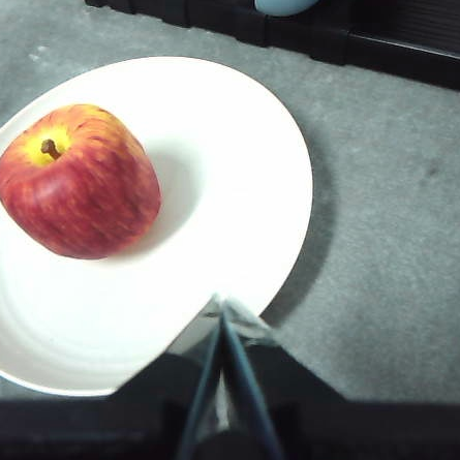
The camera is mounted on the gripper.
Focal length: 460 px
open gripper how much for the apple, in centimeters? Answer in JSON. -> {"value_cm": 6.6}
